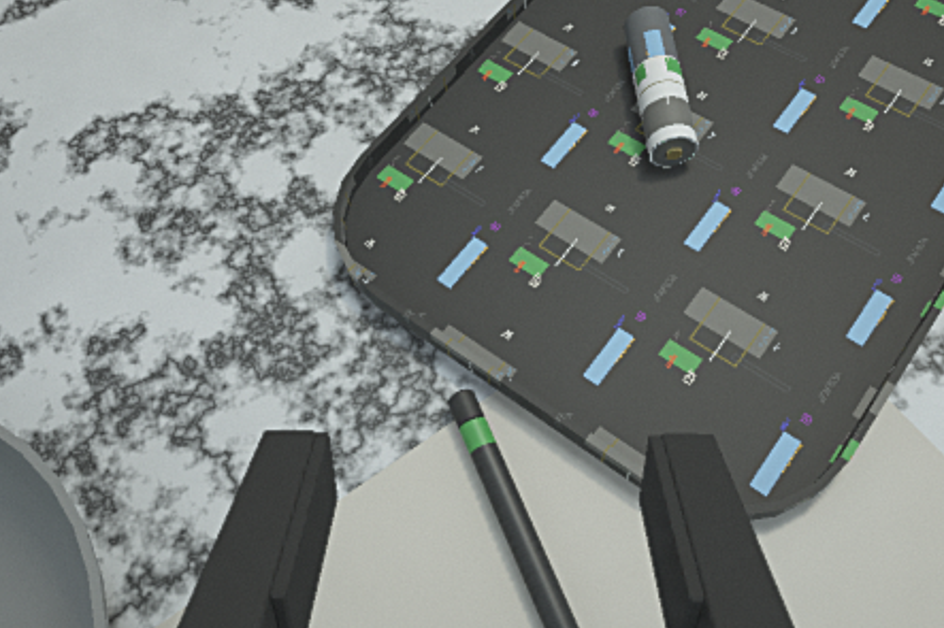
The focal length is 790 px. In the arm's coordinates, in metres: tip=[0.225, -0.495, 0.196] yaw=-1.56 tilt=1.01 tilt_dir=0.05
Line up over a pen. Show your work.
Pen: at (531, 558)
Where the gripper would land if lowered straight down: (511, 562)
Gap right in the image: about 0.007 m
Gap up in the image: about 0.000 m
Image right, in the arm's axes = (cos(yaw), sin(yaw)) = (cos(-1.56), sin(-1.56)) = (0.011, -1.000)
Image up, in the arm's axes = (-sin(yaw), cos(yaw)) = (1.000, 0.011)
Move = gap right * image right + gap up * image up = 0.007 * (0.011, -1.000) + 0.000 * (1.000, 0.011) = (0.000, -0.007) m
Target = tip + move = (0.225, -0.495) + (0.000, -0.007) = (0.225, -0.502) m
Length of the move = sqrt(0.000^2 + (-0.007)^2) = 0.007 m
Lined up before the move (within 0.02 m)? 0.007 < 0.02, so yes
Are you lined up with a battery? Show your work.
Battery: at (659, 88)
Where the gripper would land if lowered straight down: (511, 562)
Gap right in the image: about 0.057 m
Gap up in the image: about 0.172 m
Image right, in the arm's axes = (cos(yaw), sin(yaw)) = (cos(-1.56), sin(-1.56)) = (0.011, -1.000)
Image up, in the arm's axes = (-sin(yaw), cos(yaw)) = (1.000, 0.011)
Move = gap right * image right + gap up * image up = 0.057 * (0.011, -1.000) + 0.172 * (1.000, 0.011) = (0.173, -0.055) m
Target = tip + move = (0.225, -0.495) + (0.173, -0.055) = (0.398, -0.550) m
Length of the move = sqrt(0.173^2 + (-0.055)^2) = 0.182 m
Lined up (within 0.02 m)? 0.182 >= 0.02, so no
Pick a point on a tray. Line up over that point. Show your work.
Tray: at (780, 203)
Where the gripper would land if lowered straight down: (511, 562)
Gap right in the image: about 0.101 m
Gap up in the image: about 0.132 m
Image right, in the arm's axes = (cos(yaw), sin(yaw)) = (cos(-1.56), sin(-1.56)) = (0.011, -1.000)
Image up, in the arm's axes = (-sin(yaw), cos(yaw)) = (1.000, 0.011)
Move = gap right * image right + gap up * image up = 0.101 * (0.011, -1.000) + 0.132 * (1.000, 0.011) = (0.133, -0.100) m
Target = tip + move = (0.225, -0.495) + (0.133, -0.100) = (0.358, -0.595) m
Length of the move = sqrt(0.133^2 + (-0.100)^2) = 0.166 m
Lined up before the move (within 0.02 m)? 0.166 >= 0.02, so no
